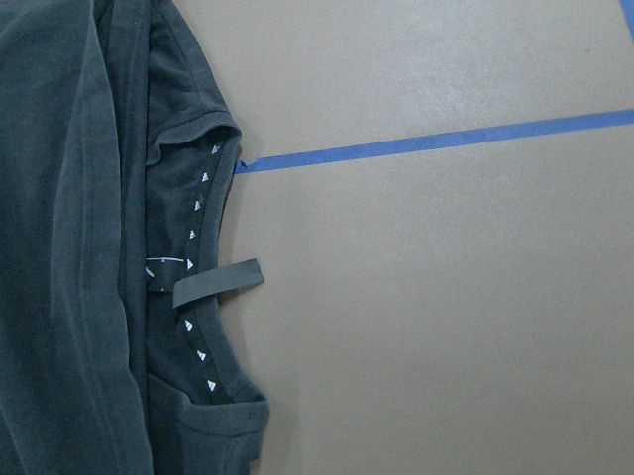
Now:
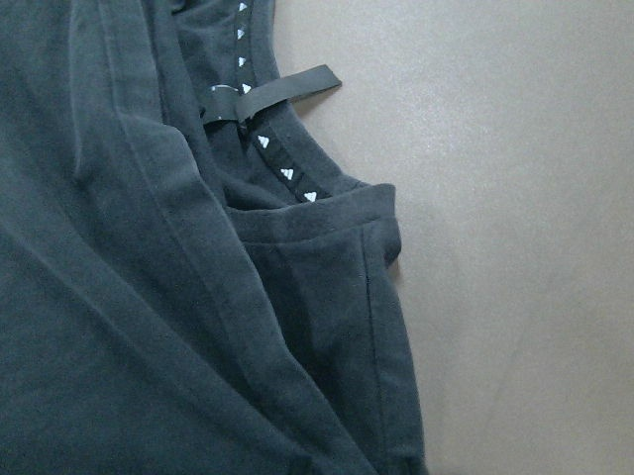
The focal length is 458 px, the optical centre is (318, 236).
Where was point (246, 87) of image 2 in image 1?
[189, 263]
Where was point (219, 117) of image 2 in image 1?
[162, 288]
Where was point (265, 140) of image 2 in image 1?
[190, 325]
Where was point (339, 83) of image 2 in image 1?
[261, 281]
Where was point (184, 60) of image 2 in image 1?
[148, 220]
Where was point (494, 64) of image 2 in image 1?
[382, 301]
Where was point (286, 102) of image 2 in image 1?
[213, 296]
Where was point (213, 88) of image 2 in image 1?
[163, 260]
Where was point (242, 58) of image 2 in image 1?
[193, 232]
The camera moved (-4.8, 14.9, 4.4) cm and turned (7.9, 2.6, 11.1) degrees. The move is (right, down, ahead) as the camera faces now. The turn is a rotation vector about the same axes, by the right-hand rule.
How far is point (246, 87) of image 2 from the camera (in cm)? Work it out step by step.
In image 1: (189, 263)
Lens distortion: small
Corrected for the turn = (189, 263) rotated by (-7.9, -2.6, -11.1) degrees = (177, 355)
Disparity in y = 355 − 87 = 268 px
Pixels from centre = 355 − 236 = 119 px
Depth = (focal length × move down − pixels from centre × move ahead) / disparity = (458 × 14.9 − 119 × 4.4) / 268 = (6824.2 − 523.6) / 268 = 6300.6 / 268 = 23.5 cm
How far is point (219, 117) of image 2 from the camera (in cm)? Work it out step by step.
In image 1: (162, 288)
Lens distortion: small
Corrected for the turn = (162, 288) rotated by (-7.9, -2.6, -11.1) degrees = (153, 387)
Disparity in y = 387 − 117 = 270 px
Pixels from centre = 387 − 236 = 151 px
Depth = (focal length × move down − pixels from centre × move ahead) / disparity = (458 × 14.9 − 151 × 4.4) / 270 = (6824.2 − 664.4) / 270 = 6159.8 / 270 = 22.8 cm
